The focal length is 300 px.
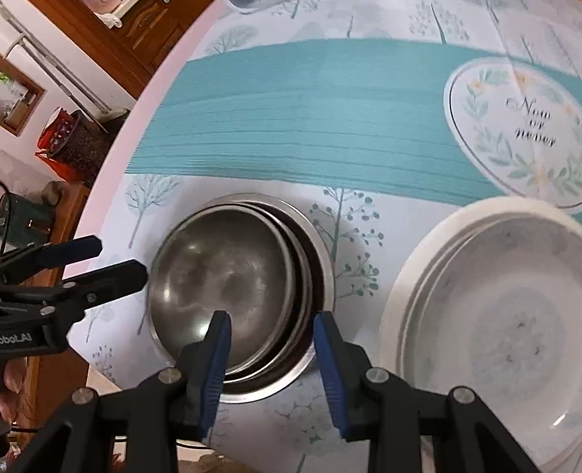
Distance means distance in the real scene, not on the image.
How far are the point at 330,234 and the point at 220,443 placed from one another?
20.6 cm

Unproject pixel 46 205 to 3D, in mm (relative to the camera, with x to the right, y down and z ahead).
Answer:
(-1179, -159, 1072)

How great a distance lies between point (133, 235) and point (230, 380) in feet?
0.771

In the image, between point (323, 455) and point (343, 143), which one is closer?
point (323, 455)

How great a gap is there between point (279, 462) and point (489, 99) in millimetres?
392

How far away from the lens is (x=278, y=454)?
0.626ft

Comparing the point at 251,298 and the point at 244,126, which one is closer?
the point at 251,298

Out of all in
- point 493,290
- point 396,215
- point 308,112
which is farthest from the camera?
point 308,112

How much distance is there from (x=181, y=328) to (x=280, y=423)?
0.358ft

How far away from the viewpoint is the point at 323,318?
0.116 m

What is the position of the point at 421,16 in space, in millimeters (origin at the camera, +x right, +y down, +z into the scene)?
(190, -309, 304)

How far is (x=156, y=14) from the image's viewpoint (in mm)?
1060

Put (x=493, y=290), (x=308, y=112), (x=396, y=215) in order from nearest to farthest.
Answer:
(x=493, y=290) → (x=396, y=215) → (x=308, y=112)

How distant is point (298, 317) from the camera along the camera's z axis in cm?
16.5

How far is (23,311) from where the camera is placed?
8.8 centimetres

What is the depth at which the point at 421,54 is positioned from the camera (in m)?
0.280

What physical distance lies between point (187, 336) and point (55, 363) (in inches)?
55.27

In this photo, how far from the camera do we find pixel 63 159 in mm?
995

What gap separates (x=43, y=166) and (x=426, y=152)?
1.645 m

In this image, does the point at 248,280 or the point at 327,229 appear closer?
the point at 248,280

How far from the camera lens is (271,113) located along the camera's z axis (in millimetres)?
312

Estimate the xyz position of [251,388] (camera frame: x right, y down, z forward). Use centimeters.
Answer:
(-2.4, 9.6, 16.8)

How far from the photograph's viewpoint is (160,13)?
3.532 ft
